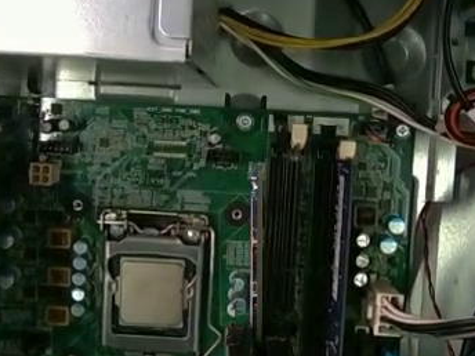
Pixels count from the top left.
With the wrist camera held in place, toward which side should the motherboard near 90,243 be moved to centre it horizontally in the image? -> Right
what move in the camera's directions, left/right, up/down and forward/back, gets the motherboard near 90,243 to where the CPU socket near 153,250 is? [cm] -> 3.0 centimeters to the right / 0.2 centimeters down / 0.4 centimeters back
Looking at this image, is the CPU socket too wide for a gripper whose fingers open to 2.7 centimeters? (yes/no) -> Yes
